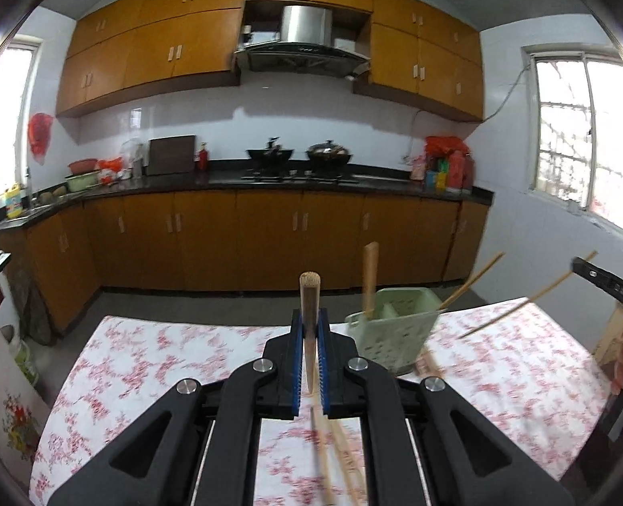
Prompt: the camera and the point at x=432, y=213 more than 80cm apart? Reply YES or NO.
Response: YES

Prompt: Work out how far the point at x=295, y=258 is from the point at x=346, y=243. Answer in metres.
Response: roughly 0.339m

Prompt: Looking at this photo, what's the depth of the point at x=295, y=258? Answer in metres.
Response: roughly 1.543m

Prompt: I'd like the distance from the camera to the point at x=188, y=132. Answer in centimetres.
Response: roughly 158.9cm

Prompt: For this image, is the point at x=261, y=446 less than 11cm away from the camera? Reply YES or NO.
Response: NO

